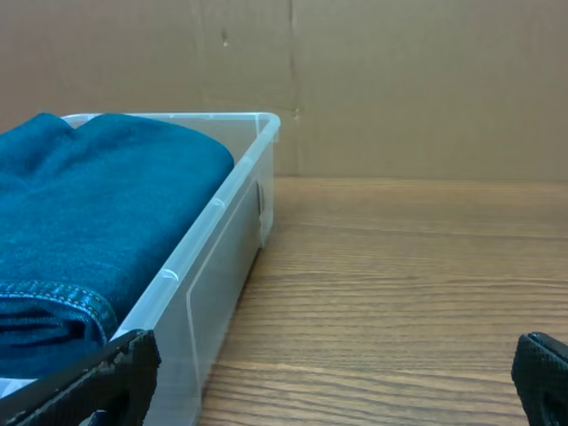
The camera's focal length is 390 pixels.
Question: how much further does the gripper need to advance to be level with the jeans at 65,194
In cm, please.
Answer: 20.8 cm

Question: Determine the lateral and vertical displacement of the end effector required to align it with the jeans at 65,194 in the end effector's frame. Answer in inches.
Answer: 8.5 in left / 1.7 in down

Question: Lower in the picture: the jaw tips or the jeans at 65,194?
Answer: the jaw tips

